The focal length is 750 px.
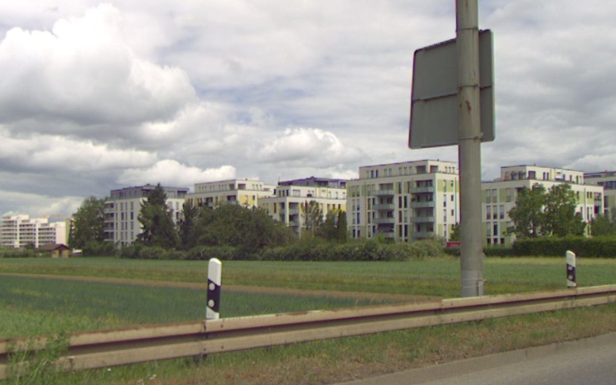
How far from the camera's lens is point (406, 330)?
29.2ft

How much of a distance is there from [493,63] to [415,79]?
1390 millimetres

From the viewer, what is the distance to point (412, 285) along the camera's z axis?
160 ft

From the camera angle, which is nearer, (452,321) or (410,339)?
(410,339)

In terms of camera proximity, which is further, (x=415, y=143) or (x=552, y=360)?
(x=415, y=143)

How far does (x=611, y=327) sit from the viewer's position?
11.3 m

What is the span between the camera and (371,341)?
8.14 metres

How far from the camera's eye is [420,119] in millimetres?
11965

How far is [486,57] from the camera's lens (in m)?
11.1

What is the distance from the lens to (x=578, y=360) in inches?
365

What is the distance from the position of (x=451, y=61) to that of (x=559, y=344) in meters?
4.18

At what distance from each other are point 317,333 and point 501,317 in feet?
11.6

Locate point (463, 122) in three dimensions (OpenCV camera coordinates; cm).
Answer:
(209, -93, 1086)

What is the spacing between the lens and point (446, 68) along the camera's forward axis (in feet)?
38.2

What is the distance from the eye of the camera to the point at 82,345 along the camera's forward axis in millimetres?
17744

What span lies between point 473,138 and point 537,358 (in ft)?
9.99

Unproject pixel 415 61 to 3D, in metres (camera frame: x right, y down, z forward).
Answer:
(1.62, -1.95, 12.10)

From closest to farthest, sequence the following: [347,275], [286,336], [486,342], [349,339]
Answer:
[286,336] < [349,339] < [486,342] < [347,275]

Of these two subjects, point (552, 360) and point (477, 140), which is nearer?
point (552, 360)

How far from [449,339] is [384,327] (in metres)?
0.71

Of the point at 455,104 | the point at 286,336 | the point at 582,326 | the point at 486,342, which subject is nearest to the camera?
the point at 286,336

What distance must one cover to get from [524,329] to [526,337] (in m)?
0.44

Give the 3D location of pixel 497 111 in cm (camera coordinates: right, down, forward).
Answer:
(256, -106, 1096)
